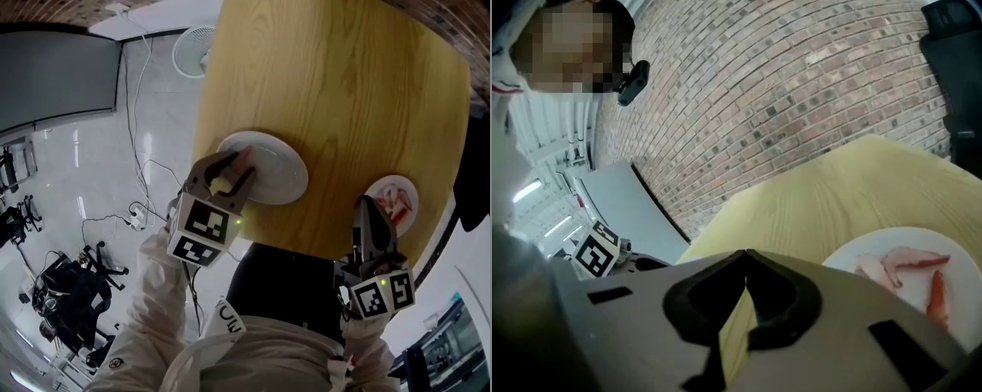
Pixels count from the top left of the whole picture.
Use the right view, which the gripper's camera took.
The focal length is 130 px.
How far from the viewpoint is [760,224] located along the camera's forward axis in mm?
278

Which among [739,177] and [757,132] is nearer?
[757,132]

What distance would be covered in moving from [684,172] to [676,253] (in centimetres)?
90.7

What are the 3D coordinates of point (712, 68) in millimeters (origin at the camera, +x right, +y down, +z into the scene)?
(-139, -652, 490)

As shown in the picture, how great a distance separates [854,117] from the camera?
381 mm

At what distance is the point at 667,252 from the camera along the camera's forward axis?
1.202 meters

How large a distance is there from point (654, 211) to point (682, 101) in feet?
3.520

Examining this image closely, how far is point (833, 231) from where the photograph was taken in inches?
5.75

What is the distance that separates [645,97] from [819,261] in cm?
128.3

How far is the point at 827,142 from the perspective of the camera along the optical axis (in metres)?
0.490

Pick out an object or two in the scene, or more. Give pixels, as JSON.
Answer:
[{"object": "small plate", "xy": [972, 284]}]

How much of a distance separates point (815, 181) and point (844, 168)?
2.92 inches

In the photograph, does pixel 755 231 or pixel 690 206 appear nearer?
pixel 755 231

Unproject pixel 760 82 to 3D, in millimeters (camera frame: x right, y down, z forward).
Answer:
(103, -522, 461)

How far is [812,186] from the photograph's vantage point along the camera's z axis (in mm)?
271

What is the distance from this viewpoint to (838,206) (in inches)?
6.76

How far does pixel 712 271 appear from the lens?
0.237 ft

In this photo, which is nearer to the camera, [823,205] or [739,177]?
[823,205]
